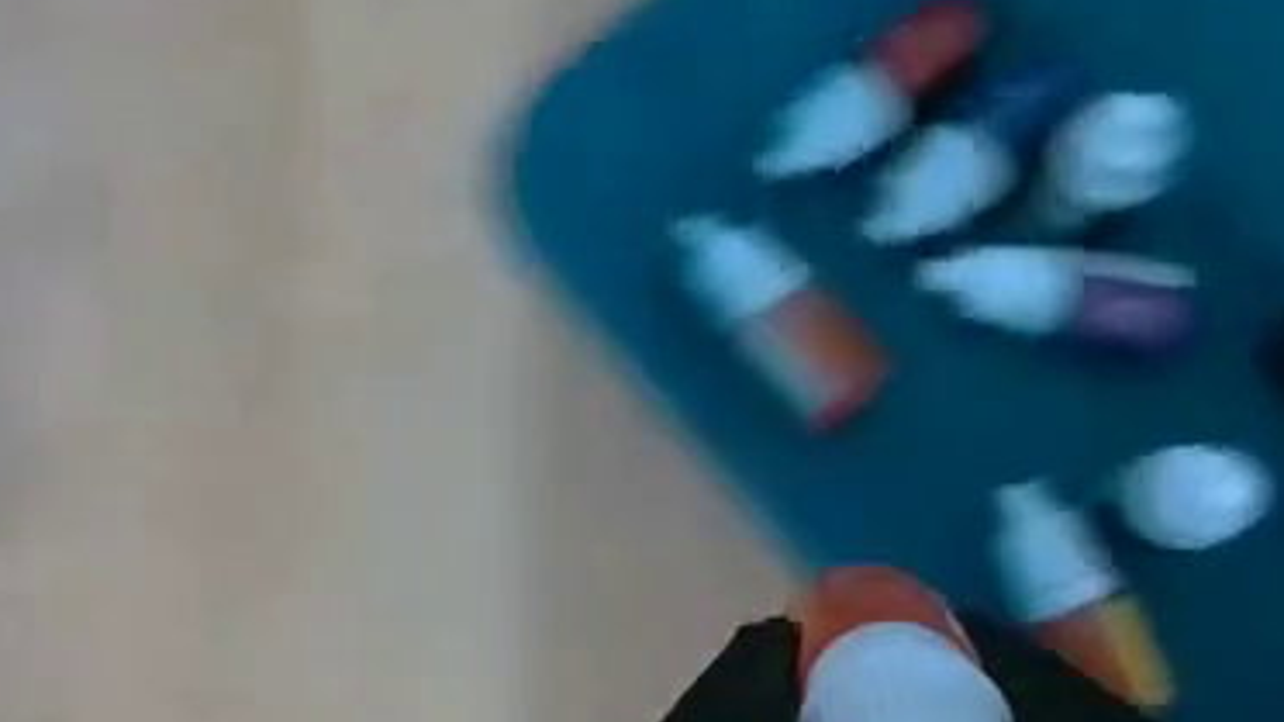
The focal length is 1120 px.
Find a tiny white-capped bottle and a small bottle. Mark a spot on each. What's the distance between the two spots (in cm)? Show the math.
Tiny white-capped bottle: pixel (1192, 492), depth ≈ 21.2 cm
Small bottle: pixel (809, 350), depth ≈ 22.1 cm
Gap across the image ≈ 7.7 cm
Depth gap = 22.1 - 21.2 = 0.9 cm
Straight-line distance = √(gap across the image² + depth gap²) = √(7.7² + 0.9²) = 7.8 cm
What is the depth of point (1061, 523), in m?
0.218
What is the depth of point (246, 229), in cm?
24.3
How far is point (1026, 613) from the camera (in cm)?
21.6
